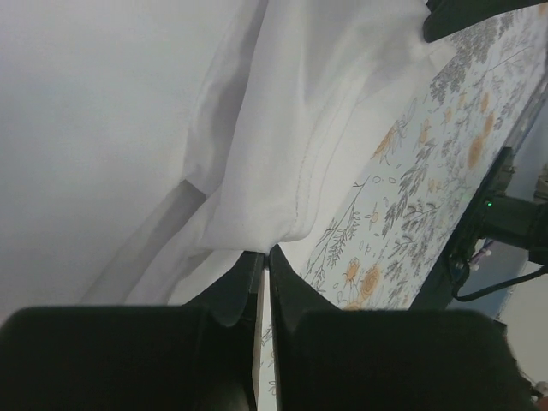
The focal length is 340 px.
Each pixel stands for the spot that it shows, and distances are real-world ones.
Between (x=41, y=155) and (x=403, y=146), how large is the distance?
25.5cm

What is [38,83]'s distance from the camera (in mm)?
110

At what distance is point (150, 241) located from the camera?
0.151 metres

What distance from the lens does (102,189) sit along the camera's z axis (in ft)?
0.432

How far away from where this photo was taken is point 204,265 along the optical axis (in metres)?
0.158

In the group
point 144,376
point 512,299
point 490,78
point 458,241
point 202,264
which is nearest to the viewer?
point 144,376

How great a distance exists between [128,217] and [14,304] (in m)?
0.051

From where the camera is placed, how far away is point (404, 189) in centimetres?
30.0

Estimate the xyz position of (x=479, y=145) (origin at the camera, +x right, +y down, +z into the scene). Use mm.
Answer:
(255, -75, 398)

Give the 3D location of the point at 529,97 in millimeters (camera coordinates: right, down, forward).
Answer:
(380, -161, 480)

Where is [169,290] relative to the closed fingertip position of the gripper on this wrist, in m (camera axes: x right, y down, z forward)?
(-0.044, 0.020, 0.004)

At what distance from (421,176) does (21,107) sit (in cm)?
30.8

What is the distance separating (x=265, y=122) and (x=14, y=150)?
91mm

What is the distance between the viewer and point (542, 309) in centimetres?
87.1

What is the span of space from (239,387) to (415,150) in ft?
0.928

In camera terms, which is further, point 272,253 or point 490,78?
point 490,78

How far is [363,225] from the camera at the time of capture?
269 mm

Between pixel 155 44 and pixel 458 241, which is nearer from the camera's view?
pixel 155 44

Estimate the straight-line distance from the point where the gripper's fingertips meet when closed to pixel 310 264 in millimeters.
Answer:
95

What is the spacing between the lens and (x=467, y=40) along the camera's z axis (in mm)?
305

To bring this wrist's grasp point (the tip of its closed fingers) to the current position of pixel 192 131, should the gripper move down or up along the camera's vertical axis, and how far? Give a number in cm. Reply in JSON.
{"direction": "up", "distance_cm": 5.2}

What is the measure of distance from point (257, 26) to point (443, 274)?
404mm

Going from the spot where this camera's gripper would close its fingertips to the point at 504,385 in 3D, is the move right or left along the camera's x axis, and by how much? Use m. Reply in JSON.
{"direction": "right", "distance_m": 0.022}

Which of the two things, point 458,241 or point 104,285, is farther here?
point 458,241

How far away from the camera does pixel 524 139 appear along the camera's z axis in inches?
20.58

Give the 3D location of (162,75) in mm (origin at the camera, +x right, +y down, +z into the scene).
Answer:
(-42, -54, 135)

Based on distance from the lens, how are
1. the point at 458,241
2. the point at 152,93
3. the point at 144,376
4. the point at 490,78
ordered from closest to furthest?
the point at 144,376 → the point at 152,93 → the point at 490,78 → the point at 458,241
